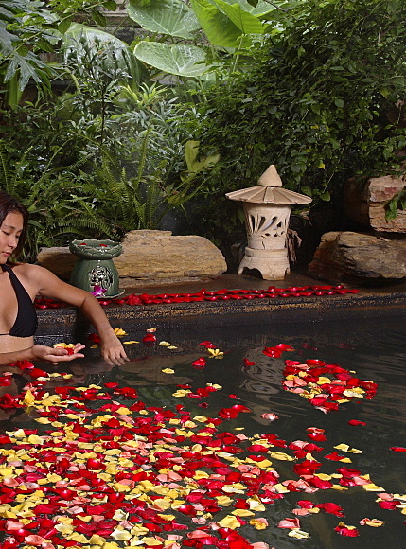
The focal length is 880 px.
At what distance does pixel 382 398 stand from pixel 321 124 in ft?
8.99

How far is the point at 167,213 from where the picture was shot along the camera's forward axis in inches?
301

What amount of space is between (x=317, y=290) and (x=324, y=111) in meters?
1.39

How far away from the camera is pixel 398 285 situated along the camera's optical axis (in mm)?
6298

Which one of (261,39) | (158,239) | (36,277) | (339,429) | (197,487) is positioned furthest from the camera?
(261,39)

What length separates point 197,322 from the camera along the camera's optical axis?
17.7 feet

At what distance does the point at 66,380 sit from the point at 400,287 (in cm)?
285

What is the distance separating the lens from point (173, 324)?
533cm

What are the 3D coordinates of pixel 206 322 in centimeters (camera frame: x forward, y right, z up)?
(543, 2, -29)

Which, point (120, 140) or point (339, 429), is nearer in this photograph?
point (339, 429)

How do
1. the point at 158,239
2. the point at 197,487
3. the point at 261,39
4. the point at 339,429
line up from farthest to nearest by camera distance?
the point at 261,39 > the point at 158,239 > the point at 339,429 > the point at 197,487

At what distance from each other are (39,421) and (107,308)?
1520 mm

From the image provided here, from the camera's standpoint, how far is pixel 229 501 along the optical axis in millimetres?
3089

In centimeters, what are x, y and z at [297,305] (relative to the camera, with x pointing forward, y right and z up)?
(567, 60, -19)

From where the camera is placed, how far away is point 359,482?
3328 millimetres

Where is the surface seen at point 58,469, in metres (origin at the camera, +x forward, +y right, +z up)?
(3.22, -0.53, -0.70)

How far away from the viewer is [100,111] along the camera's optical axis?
7.42m

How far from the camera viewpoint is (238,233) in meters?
7.20

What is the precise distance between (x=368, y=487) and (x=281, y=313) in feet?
7.90

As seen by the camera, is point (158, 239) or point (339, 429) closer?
point (339, 429)

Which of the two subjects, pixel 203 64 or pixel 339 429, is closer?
pixel 339 429

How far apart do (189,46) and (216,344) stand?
12.4 ft

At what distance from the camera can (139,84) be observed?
27.4 feet
